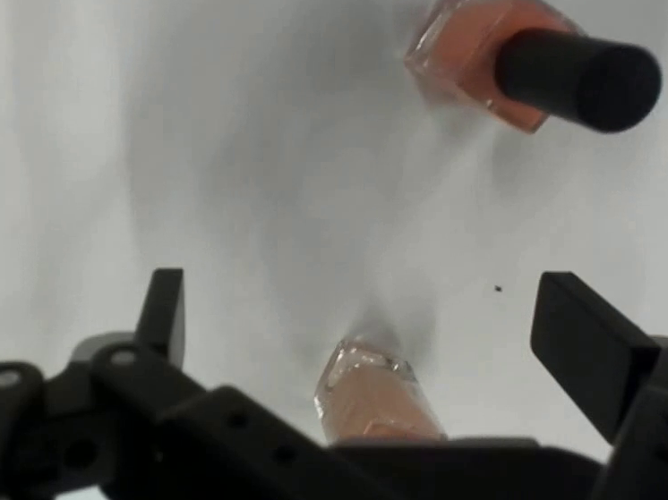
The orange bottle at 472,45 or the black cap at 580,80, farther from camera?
orange bottle
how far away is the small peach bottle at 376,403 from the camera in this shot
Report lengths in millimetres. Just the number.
203
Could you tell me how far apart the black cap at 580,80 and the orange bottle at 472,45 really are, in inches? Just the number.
1.6
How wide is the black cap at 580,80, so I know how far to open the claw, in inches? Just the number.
0.7
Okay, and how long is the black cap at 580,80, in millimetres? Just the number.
37
